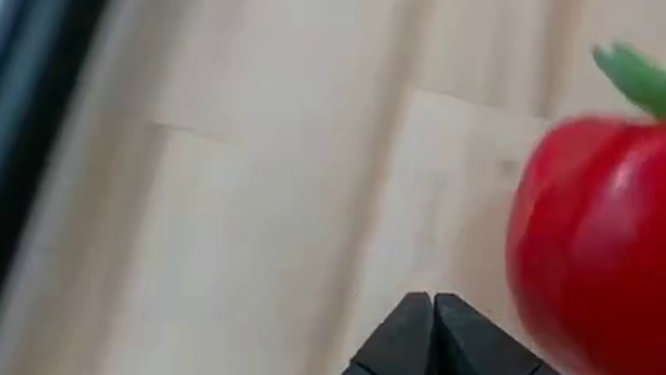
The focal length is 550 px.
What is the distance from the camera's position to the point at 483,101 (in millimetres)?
156

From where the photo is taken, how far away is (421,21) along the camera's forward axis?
0.541 ft

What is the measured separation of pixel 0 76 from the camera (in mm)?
159

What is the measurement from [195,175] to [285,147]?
0.088 feet

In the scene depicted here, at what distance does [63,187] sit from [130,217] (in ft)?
0.074

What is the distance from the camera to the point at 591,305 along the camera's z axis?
0.303 feet

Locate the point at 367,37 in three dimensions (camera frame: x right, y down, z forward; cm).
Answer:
(1.1, -4.4, 16.6)

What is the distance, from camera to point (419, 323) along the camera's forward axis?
3.36 inches

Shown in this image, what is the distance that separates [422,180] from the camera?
0.153 meters

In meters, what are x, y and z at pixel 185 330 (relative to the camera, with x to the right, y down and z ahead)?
(-0.040, 0.039, 0.152)

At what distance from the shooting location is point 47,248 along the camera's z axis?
0.533ft

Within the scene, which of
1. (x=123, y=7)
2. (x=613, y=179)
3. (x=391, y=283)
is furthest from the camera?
(x=123, y=7)

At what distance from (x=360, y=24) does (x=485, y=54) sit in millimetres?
38

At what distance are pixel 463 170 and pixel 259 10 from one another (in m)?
0.079

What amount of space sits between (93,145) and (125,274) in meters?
0.040

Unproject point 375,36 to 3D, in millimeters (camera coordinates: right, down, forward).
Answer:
(13, -45, 165)

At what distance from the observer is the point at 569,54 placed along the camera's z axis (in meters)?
0.157

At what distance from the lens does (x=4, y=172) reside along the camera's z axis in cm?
15.4

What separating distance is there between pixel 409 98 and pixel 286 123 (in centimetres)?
3.6

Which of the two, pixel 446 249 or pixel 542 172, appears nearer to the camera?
pixel 542 172

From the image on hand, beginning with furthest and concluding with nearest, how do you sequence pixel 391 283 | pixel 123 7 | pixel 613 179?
pixel 123 7 → pixel 391 283 → pixel 613 179

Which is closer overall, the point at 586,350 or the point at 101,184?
the point at 586,350

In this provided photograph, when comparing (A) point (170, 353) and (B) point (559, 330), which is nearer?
(B) point (559, 330)
